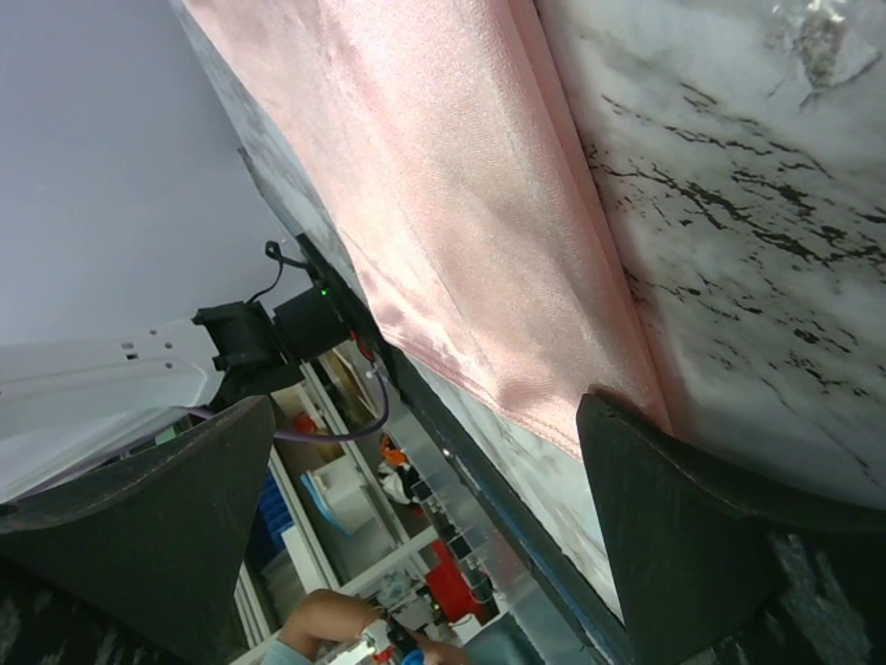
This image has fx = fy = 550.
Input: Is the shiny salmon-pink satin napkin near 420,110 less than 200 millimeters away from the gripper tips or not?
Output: yes
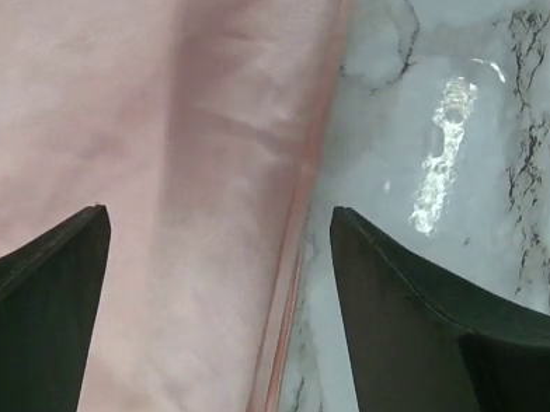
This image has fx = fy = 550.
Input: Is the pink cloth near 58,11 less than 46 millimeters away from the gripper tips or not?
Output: no
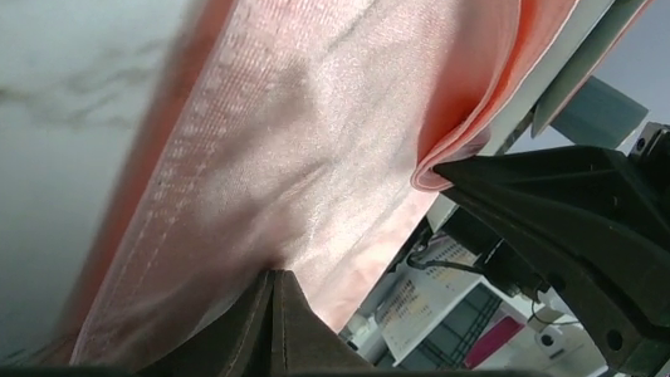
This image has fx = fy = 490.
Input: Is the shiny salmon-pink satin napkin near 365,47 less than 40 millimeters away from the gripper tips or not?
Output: no
